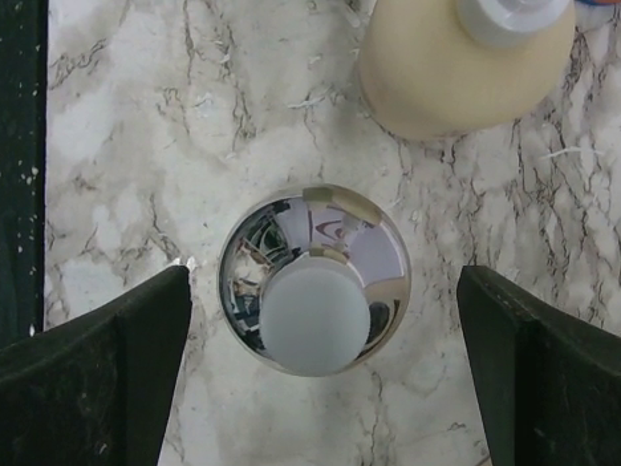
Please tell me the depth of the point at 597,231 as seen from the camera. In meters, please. Estimated at 0.307 m.
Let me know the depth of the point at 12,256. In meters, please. It's 0.312 m away.
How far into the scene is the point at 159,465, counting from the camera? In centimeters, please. Around 32.5 cm.
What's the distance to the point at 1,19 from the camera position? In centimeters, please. 29.7 cm or so.
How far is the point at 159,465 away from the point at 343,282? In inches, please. Roughly 9.6 in in a straight line.
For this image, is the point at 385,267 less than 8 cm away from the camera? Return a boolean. false
